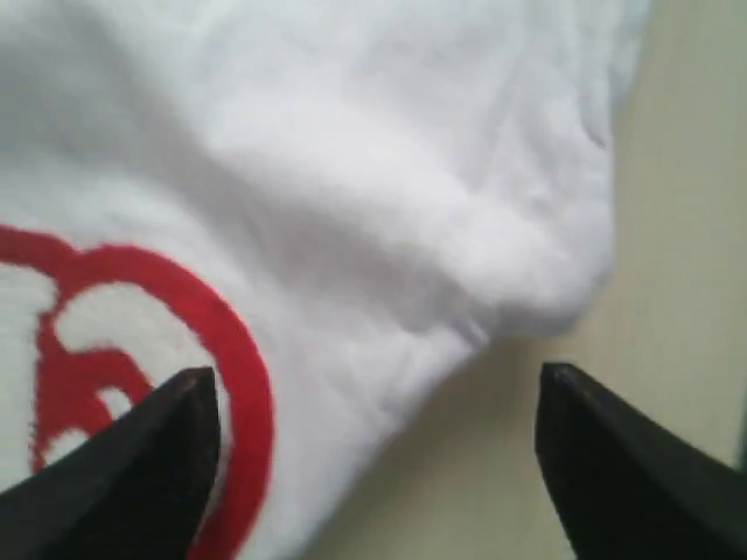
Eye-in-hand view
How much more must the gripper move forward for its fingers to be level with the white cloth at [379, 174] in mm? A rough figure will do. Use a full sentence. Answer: Along where the gripper points, the separation between its tips and the white cloth is 29 mm.
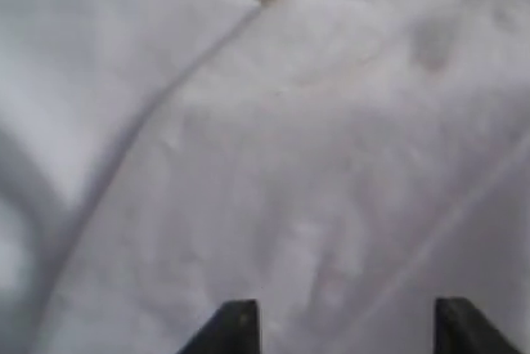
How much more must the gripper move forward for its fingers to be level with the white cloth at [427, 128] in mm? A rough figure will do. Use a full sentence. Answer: Along where the gripper points, the separation between its tips and the white cloth at [427, 128] is 108 mm.
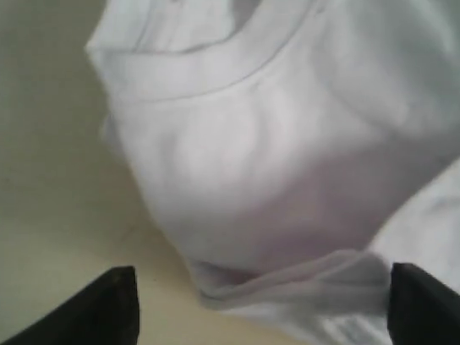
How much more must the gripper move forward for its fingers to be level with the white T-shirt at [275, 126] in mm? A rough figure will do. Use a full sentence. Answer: Along where the gripper points, the separation between its tips and the white T-shirt at [275, 126] is 88 mm.
